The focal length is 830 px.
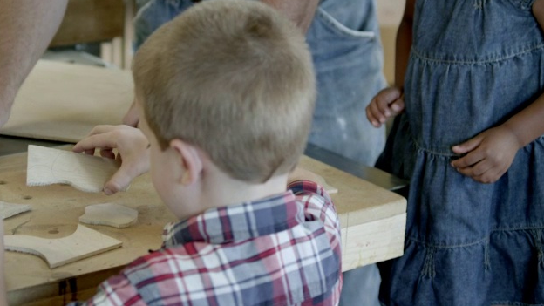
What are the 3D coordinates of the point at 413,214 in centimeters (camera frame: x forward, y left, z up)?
(150, -26, -11)

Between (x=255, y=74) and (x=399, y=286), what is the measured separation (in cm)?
79

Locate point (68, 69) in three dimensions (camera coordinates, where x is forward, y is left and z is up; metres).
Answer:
(2.12, 0.52, 0.21)

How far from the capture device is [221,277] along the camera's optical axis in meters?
0.88

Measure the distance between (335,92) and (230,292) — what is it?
1.14m

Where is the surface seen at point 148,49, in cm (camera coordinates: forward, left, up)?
(91, 13, 11)

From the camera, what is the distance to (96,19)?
116 inches

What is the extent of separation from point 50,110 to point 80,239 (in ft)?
2.47

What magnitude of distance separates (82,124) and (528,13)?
88 centimetres

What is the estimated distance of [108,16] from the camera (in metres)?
3.00

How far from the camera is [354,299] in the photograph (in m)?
1.43

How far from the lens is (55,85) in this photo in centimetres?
196

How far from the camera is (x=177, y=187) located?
92 cm

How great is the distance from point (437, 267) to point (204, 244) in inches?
27.7

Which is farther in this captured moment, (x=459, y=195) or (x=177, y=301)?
(x=459, y=195)

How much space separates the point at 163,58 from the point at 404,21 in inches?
38.5

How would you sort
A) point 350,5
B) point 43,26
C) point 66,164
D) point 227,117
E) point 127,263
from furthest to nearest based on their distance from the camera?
point 350,5, point 43,26, point 66,164, point 127,263, point 227,117

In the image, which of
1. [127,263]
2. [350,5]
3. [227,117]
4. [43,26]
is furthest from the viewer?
[350,5]

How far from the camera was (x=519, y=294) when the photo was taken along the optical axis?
5.01 ft

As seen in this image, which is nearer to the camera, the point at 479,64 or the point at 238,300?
the point at 238,300

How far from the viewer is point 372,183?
1.40 metres

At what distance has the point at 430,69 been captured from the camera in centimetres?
148

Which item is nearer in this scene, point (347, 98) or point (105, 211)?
point (105, 211)
